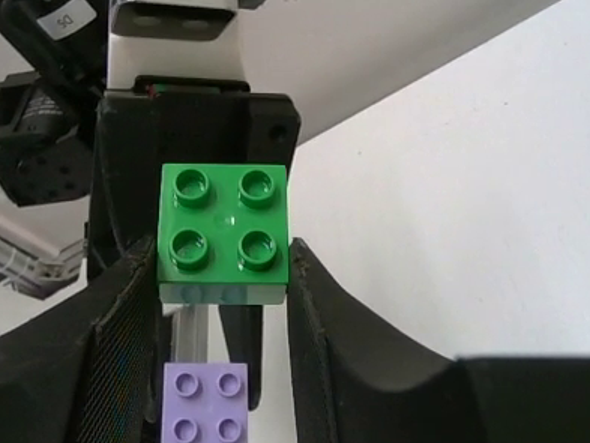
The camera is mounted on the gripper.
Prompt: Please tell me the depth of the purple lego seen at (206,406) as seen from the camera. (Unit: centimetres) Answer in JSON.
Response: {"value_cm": 21.8}

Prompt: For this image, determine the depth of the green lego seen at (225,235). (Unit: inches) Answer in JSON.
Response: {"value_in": 5.4}

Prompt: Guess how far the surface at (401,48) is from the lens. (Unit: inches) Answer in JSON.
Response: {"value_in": 28.8}

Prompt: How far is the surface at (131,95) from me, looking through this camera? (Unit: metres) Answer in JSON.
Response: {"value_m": 0.222}

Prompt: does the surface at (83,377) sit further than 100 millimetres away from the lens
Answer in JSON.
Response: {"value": false}

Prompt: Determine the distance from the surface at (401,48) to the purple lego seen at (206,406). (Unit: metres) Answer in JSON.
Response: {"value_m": 0.609}

